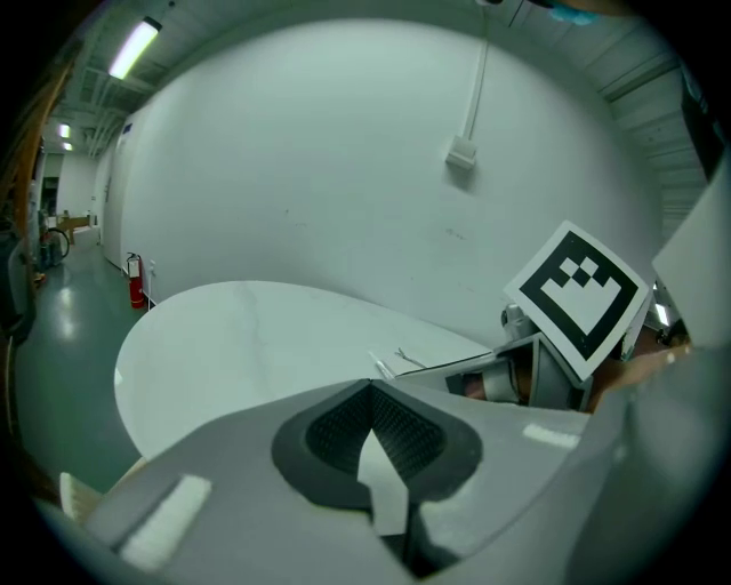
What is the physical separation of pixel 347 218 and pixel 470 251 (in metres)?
0.418

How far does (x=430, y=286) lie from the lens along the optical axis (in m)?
0.557

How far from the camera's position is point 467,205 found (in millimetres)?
473

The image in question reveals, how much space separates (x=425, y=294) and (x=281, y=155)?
2.418 ft

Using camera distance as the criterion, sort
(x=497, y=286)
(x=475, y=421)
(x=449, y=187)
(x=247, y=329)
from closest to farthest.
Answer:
(x=475, y=421), (x=247, y=329), (x=449, y=187), (x=497, y=286)

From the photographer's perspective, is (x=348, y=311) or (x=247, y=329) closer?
(x=247, y=329)

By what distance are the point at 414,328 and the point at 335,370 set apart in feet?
1.045

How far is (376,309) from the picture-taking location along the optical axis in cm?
56.1

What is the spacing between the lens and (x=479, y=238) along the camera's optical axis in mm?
494

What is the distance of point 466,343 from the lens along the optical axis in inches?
20.69

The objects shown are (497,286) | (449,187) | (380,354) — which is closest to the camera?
(380,354)

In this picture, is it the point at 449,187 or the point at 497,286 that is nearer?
the point at 449,187

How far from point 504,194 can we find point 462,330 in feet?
1.651

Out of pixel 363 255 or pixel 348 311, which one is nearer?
pixel 348 311

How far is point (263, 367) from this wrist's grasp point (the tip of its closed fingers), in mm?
184

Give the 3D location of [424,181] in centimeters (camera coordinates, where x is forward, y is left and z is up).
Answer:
(47.4, -18.2, 36.4)

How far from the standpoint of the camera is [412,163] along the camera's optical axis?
46.4 cm

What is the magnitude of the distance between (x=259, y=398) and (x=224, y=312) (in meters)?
0.206

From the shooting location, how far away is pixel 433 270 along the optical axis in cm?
54.3

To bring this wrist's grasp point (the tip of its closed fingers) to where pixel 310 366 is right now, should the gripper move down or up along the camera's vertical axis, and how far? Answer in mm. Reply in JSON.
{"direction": "down", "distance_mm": 53}

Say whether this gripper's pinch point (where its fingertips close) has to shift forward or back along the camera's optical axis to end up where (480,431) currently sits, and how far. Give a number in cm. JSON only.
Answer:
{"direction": "back", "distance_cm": 6.4}

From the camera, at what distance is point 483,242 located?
1.627 feet

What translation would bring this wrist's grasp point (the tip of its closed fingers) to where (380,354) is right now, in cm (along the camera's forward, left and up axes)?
(22.0, -2.0, -6.4)

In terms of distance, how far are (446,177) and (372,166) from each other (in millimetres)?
238

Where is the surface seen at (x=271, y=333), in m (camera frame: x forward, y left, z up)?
(0.279, 0.169, -0.066)

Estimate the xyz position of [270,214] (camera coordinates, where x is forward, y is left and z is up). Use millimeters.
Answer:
(568, 366, 309)

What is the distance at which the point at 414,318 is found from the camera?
591 millimetres
